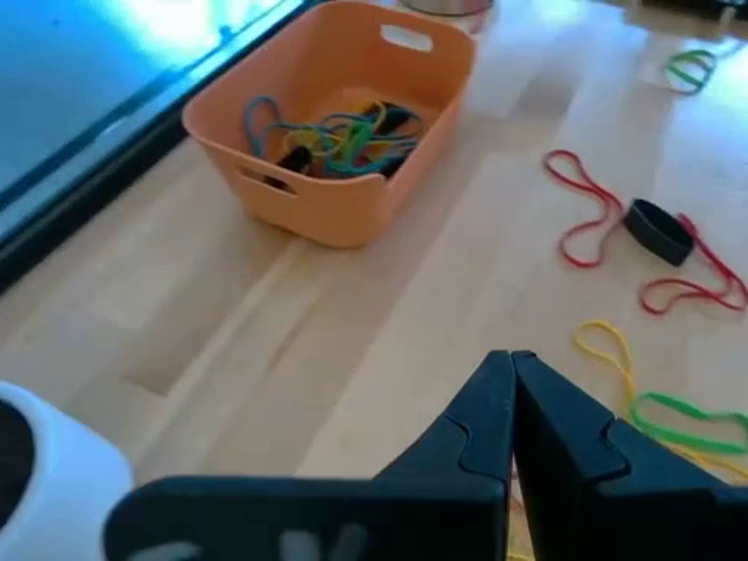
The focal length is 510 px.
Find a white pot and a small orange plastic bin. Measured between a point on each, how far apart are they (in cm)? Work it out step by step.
White pot: pixel (80, 476), depth ≈ 21.4 cm
Small orange plastic bin: pixel (357, 53), depth ≈ 44.5 cm
Difference in the image plane ≈ 29.8 cm
Depth difference = 44.5 - 21.4 = 23.1 cm
Straight-line distance = √(difference in the image plane² + depth difference²) = √(29.8² + 23.1²) = 37.7 cm
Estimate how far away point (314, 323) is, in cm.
32.7
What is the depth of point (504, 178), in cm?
41.6
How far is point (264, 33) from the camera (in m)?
0.500
